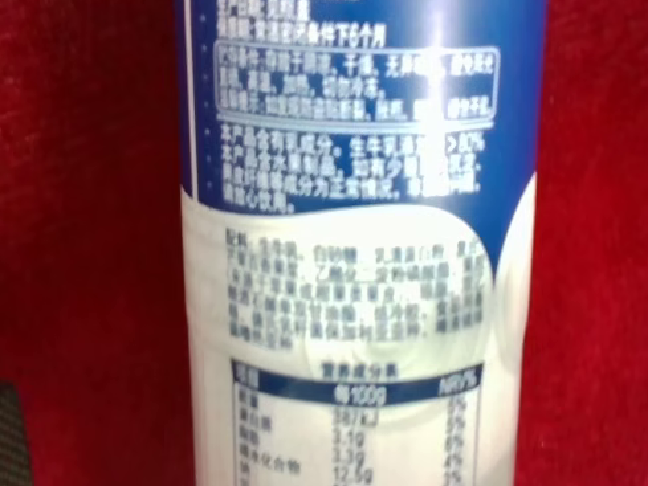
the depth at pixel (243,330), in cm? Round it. It's about 10 cm away.
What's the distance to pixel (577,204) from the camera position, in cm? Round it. Depth: 15 cm.
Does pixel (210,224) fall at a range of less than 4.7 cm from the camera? No
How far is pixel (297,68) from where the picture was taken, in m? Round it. Roughly 0.09 m.
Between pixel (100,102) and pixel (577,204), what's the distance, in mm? Approximately 84 mm.
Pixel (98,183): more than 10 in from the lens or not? No
